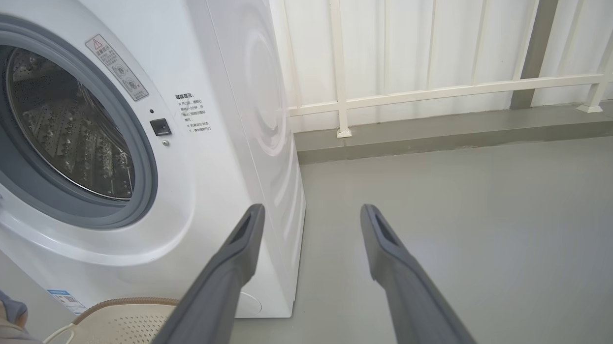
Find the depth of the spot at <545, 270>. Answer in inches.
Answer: 19.3 inches.
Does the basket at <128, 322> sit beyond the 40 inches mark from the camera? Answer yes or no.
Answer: No.
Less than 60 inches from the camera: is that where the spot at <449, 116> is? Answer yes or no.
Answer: Yes.
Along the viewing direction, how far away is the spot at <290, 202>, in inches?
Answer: 22.2 inches.
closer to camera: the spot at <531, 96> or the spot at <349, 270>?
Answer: The spot at <349, 270>.
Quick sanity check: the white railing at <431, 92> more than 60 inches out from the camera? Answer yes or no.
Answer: No.
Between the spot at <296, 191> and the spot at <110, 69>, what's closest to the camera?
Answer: The spot at <110, 69>.
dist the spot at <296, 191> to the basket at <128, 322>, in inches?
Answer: 18.0 inches.
